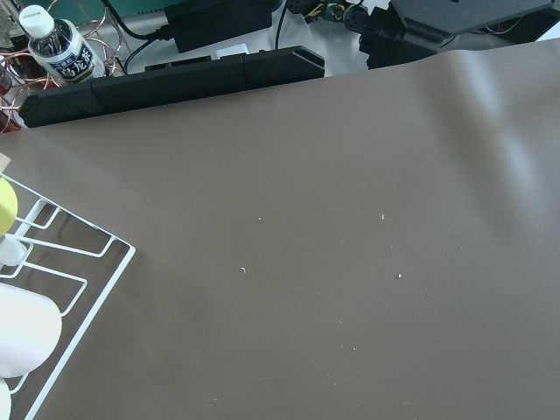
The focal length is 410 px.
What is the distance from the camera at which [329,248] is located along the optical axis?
47.5 centimetres

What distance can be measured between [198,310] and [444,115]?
392 mm

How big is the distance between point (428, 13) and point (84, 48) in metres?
0.448

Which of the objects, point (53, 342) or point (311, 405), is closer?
point (53, 342)

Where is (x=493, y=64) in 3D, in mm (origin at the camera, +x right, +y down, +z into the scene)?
(288, -201, 551)

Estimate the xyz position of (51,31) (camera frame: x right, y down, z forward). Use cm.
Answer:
(-26.1, -20.6, 46.2)

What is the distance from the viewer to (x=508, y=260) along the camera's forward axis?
47.0 cm

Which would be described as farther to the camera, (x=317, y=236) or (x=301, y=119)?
(x=301, y=119)

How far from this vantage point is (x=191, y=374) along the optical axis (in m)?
0.433

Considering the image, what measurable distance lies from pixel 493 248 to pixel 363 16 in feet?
1.269

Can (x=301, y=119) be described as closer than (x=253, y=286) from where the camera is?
No

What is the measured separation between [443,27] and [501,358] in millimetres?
418

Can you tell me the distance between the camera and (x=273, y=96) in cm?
53.7

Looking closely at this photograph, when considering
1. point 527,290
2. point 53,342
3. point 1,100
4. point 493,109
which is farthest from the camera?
point 1,100

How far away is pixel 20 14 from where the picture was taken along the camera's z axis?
17.55 inches

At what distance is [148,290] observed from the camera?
1.510ft

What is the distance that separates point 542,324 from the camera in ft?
1.469

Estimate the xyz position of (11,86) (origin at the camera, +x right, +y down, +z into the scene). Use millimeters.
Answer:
(-423, -199, 637)

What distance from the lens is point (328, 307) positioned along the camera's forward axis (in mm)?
454

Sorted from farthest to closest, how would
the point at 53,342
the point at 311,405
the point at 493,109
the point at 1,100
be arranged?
1. the point at 1,100
2. the point at 493,109
3. the point at 311,405
4. the point at 53,342

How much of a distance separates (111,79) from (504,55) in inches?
20.37

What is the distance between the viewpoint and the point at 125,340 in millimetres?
444

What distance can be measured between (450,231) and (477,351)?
0.442 feet
